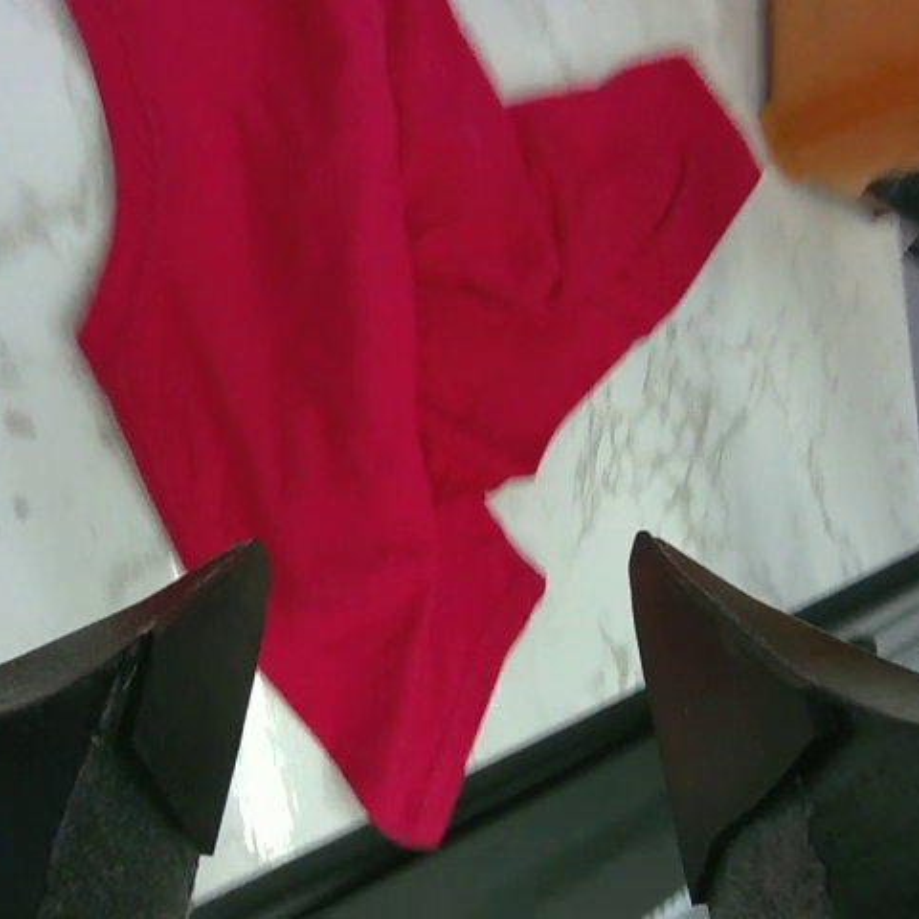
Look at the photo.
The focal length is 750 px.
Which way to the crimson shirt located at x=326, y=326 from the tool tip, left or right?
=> Confirmed: left.
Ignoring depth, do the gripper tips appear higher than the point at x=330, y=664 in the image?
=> Yes.
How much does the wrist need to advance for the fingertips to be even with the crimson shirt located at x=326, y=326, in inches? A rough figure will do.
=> The crimson shirt located at x=326, y=326: 8in.
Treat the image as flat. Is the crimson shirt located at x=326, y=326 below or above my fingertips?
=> The crimson shirt located at x=326, y=326 appears above the fingertips in the image.
